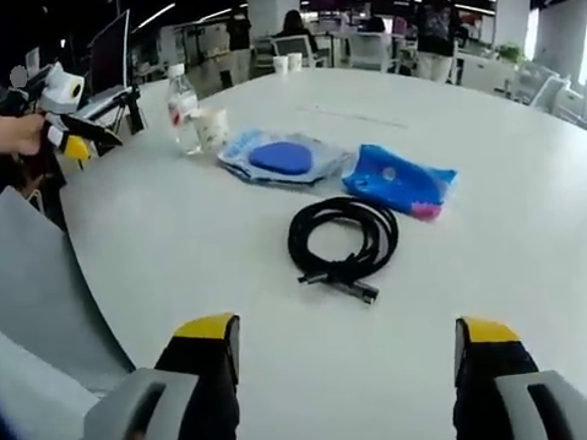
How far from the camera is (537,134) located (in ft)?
1.379

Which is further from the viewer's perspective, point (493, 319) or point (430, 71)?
point (430, 71)

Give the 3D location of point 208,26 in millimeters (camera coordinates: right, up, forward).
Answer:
(-2122, 4133, 4300)

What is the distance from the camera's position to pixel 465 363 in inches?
2.66

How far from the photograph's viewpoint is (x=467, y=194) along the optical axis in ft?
0.939

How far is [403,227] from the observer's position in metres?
0.262

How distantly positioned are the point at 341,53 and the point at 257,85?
3.033 meters

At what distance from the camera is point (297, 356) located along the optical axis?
0.179 metres

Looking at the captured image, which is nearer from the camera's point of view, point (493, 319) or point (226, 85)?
point (493, 319)

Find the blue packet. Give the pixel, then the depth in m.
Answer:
(397, 179), 0.305 m

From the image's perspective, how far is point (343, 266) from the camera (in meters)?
0.219

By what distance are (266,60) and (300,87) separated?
3.080 metres

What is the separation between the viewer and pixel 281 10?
4.193 meters

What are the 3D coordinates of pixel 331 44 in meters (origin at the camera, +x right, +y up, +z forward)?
(0.428, 2.494, 3.045)

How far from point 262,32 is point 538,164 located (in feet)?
19.453

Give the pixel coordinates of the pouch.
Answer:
[282,157]

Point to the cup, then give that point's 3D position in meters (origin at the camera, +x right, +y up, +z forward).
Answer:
(211,129), at (-0.150, 0.155, 0.420)

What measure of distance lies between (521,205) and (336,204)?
0.264 m

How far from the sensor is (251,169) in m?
0.377

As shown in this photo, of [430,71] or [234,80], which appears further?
[234,80]

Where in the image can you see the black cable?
(342, 242)
